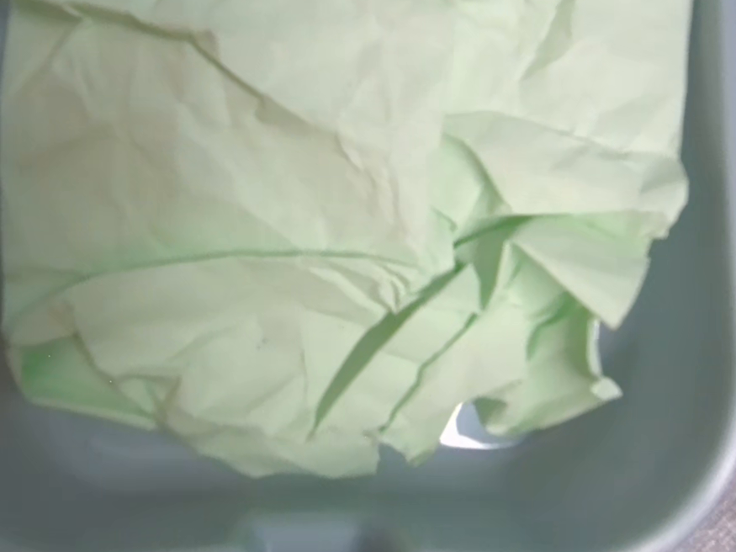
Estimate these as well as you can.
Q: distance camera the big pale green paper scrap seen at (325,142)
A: Roughly 8 centimetres from the viewpoint.
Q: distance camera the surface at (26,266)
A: Roughly 8 centimetres from the viewpoint.
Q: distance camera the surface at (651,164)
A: Roughly 9 centimetres from the viewpoint.
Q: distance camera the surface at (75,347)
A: Roughly 8 centimetres from the viewpoint.
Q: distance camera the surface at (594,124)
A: Roughly 9 centimetres from the viewpoint.
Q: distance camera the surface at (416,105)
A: Roughly 8 centimetres from the viewpoint.
